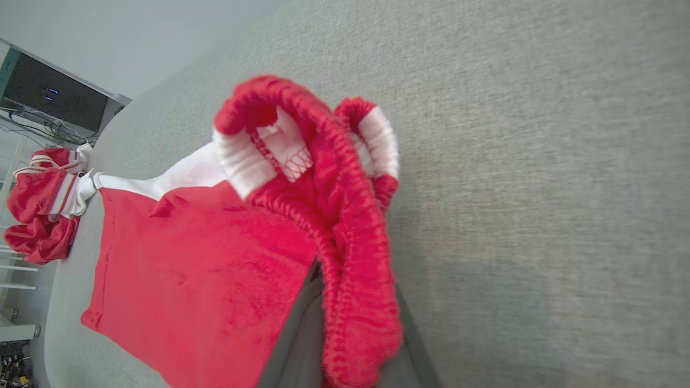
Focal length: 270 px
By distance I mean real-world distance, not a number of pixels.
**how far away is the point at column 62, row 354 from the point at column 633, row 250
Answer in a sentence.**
Going straight from the point at column 633, row 250 to the point at column 62, row 354 covers 21.5 inches.

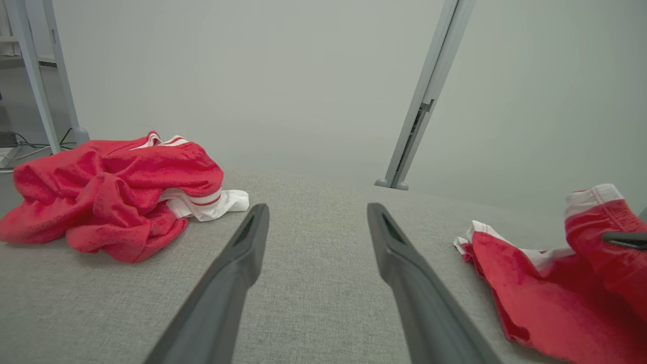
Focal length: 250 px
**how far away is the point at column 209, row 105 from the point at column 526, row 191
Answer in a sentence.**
Going straight from the point at column 526, row 191 to the point at column 209, row 105 covers 41.2 inches.

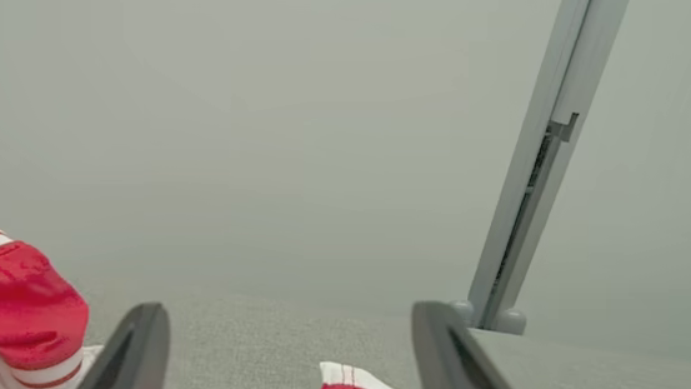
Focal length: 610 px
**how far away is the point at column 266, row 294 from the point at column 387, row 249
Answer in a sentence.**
Going straight from the point at column 387, row 249 to the point at column 266, row 294 covers 6.6 inches.

